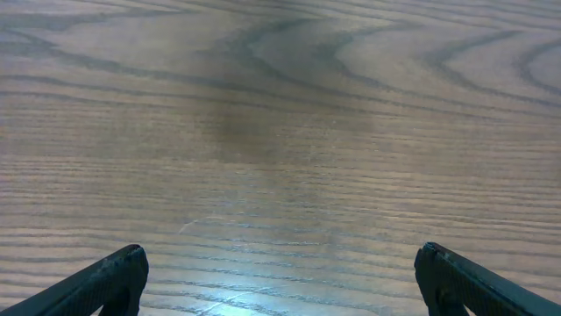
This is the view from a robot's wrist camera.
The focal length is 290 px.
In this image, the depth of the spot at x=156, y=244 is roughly 0.246 metres.
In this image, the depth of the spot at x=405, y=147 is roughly 0.272 metres.
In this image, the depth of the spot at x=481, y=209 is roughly 0.269 metres.
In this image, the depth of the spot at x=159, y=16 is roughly 0.274 metres.
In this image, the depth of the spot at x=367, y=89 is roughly 0.278 metres.
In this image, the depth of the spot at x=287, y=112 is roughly 0.269 metres.
